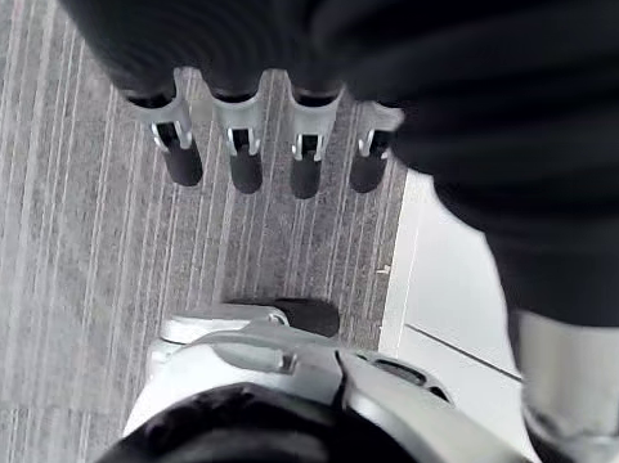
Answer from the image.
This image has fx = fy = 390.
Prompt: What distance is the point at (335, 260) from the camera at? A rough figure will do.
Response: 62 cm

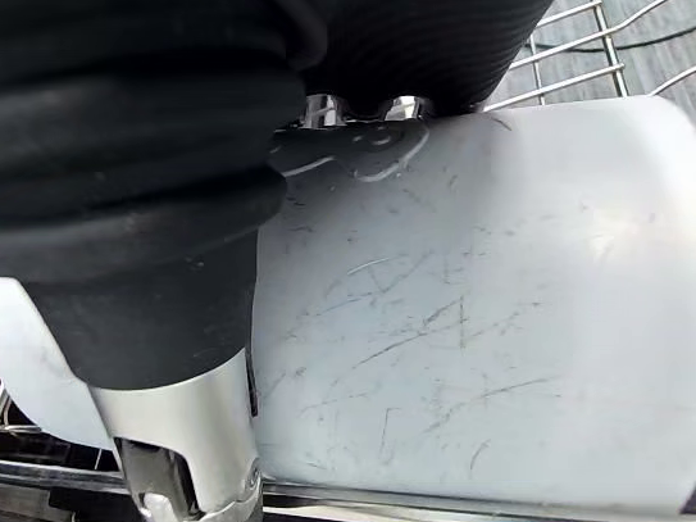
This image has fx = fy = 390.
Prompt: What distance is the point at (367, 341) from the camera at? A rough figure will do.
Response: 7 cm

